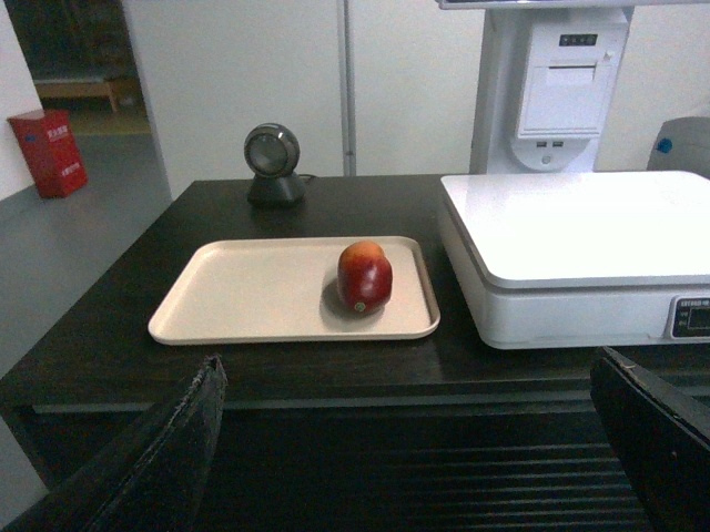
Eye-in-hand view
the mango forward offset from the jaw tips along the gripper's pointing direction	316 millimeters.
side offset from the jaws to the mango	6 millimeters left.
